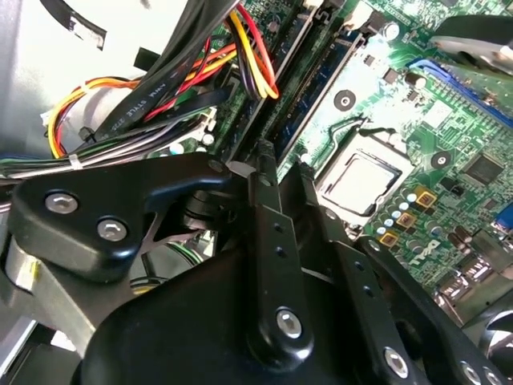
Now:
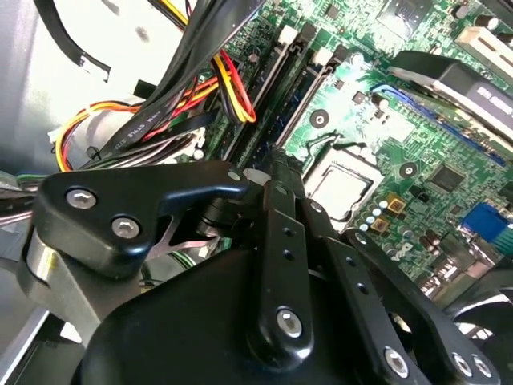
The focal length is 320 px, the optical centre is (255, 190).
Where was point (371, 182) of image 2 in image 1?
[399, 173]
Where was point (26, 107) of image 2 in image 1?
[16, 85]
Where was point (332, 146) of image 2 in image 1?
[357, 131]
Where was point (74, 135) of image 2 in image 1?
[70, 116]
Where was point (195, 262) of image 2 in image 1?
[201, 258]
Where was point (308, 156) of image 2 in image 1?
[330, 142]
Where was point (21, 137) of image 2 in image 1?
[11, 119]
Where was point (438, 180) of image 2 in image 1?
[473, 171]
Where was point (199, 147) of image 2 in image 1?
[210, 131]
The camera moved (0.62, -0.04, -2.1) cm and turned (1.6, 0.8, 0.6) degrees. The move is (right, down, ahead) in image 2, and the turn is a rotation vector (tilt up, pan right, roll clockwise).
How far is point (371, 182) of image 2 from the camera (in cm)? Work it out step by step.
Match in image 1: (399, 173)
Lens distortion: small
Without the rotation = (399, 173) rotated by (-1.6, -0.8, -0.6) degrees = (393, 181)
Disparity in x = 393 - 371 = 22 px
Pixels from centre = 393 - 255 = 138 px
Depth = (focal length · move right - pixels from centre · move ahead) / disparity = (320 · 0.62 - 138 · (-2.1)) / 22 = (198.4 - (-289.8)) / 22 = 488.2 / 22 = 22.2 cm
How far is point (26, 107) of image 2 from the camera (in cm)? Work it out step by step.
Match in image 1: (16, 85)
Lens distortion: small
Without the rotation = (16, 85) rotated by (-1.6, -0.8, -0.6) degrees = (10, 96)
Disparity in x = 10 - 26 = -16 px
Pixels from centre = 10 - 255 = -245 px
Depth = (focal length · move right - pixels from centre · move ahead) / disparity = (320 · 0.62 - (-245) · (-2.1)) / (-16) = (198.4 - 514.5) / (-16) = -316.1 / (-16) = 19.8 cm
